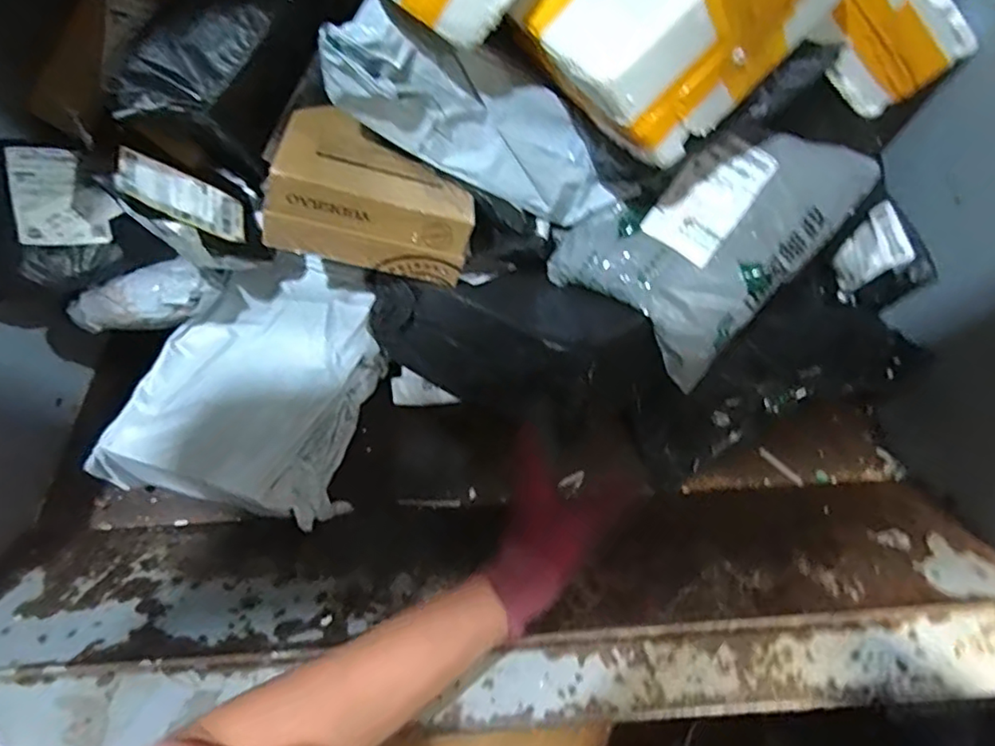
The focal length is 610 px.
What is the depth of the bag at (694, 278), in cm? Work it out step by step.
Edge pixels: (870, 157), (669, 376)
Actual size ~ 30.4 cm
Size in pixels = sqrt((870 - 669)**2 + (376 - 157)**2) = 297 px
Distance from the camera = focal length * actual size / size in pixels = 610 * 30.4 / 297 = 62.4 cm
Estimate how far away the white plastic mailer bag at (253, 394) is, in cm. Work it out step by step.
Edge pixels: (283, 256), (217, 502)
Actual size ~ 29.2 cm
Size in pixels = sqrt((283 - 217)**2 + (502 - 256)**2) = 255 px
Distance from the camera = focal length * actual size / size in pixels = 610 * 29.2 / 255 = 69.9 cm
